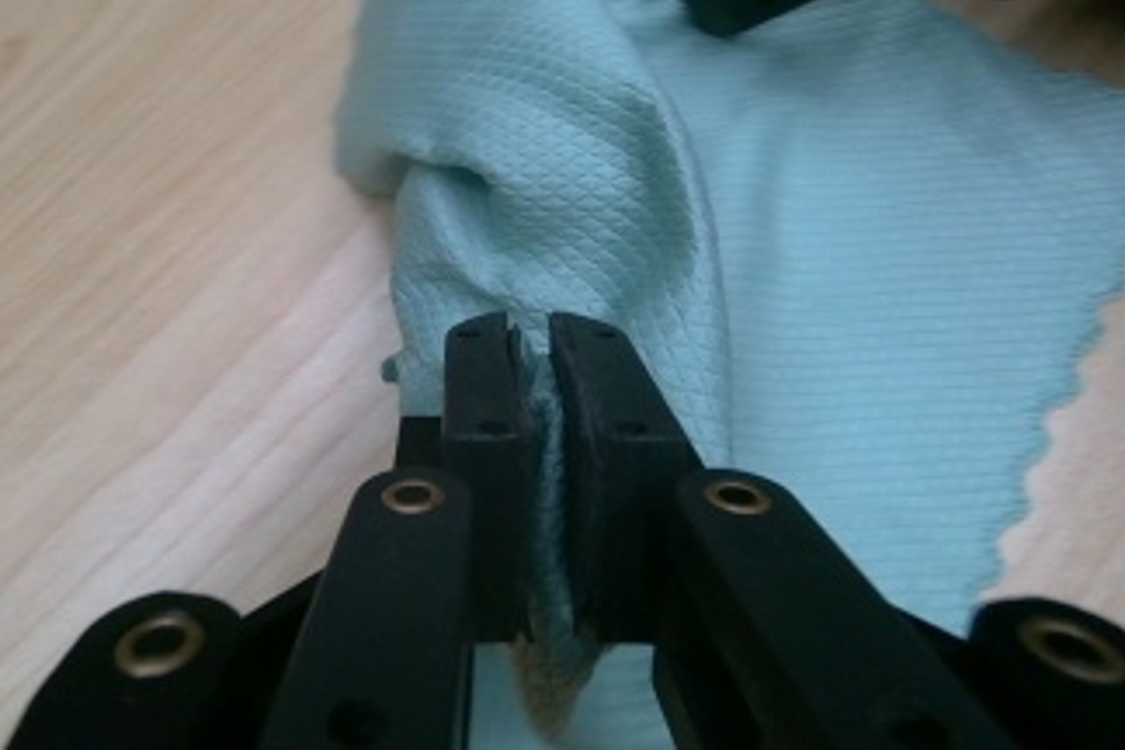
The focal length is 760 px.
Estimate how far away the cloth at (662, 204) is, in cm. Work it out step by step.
Actual size: about 17.3 cm
Edge pixels: (347, 79), (1076, 370)
Apparent size = sqrt((1076 - 347)^2 + (370 - 79)^2) = 785 px
Distance = focal length * actual size / apparent size = 760 * 17.3 / 785 = 16.7 cm
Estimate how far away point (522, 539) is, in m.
0.079
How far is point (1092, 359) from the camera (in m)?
0.156
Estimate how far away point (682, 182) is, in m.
0.124
